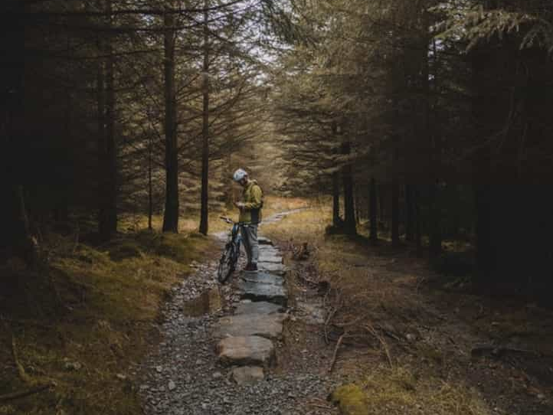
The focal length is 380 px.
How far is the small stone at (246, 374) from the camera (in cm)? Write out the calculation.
Opposite edges: (231, 375), (264, 375)
Actual size ~ 37.1 cm
Apparent size = 264 - 231 = 33 px
Depth = focal length * actual size / apparent size = 380 * 37.1 / 33 = 427.2 cm
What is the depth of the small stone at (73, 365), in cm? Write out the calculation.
Opposite edges: (64, 364), (82, 366)
Actual size ~ 17.7 cm
Apparent size = sqrt((82 - 64)**2 + (366 - 364)**2) = 18 px
Depth = focal length * actual size / apparent size = 380 * 17.7 / 18 = 373.7 cm
